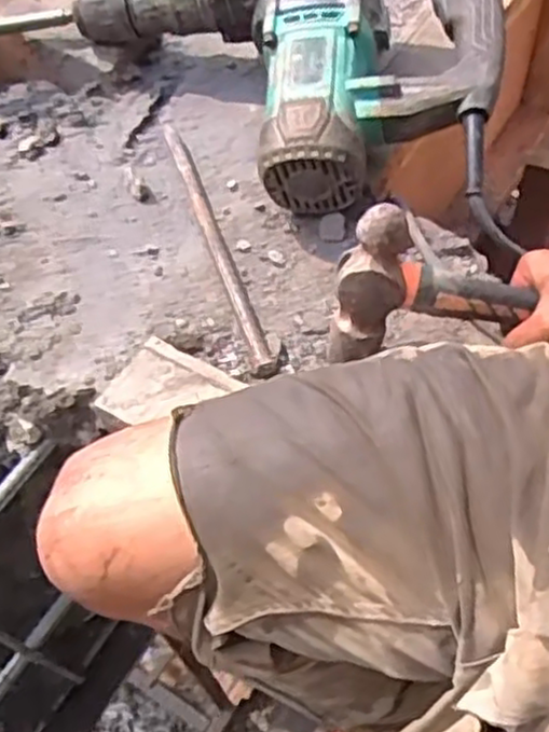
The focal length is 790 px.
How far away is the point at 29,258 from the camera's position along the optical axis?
648mm

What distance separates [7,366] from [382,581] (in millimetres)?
340

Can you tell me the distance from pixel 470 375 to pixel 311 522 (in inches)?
4.62

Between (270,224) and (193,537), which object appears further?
(270,224)

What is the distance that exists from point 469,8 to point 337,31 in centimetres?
10.8

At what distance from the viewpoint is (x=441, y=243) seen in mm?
631

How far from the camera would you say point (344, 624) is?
1.346 ft

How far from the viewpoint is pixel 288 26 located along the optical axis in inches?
24.83

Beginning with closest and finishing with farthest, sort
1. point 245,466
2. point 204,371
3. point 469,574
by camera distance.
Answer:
point 469,574 → point 245,466 → point 204,371

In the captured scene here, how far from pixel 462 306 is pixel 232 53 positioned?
0.38 meters

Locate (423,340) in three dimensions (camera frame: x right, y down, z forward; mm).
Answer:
(112, -19, 592)

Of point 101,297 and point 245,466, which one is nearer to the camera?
point 245,466

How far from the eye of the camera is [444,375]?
16.84 inches

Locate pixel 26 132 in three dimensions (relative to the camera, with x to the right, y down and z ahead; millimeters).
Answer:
(-221, -207, 742)

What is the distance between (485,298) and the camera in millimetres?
532

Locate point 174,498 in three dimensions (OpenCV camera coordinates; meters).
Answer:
(-0.054, 0.072, 0.426)

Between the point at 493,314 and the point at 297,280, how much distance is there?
0.527 feet

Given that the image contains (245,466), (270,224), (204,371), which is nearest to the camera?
(245,466)

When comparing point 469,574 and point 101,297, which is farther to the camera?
point 101,297

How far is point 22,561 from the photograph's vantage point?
73.0 centimetres

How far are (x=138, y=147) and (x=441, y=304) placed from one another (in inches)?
12.76

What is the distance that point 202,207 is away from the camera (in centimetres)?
66.0

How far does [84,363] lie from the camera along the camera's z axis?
1.916ft
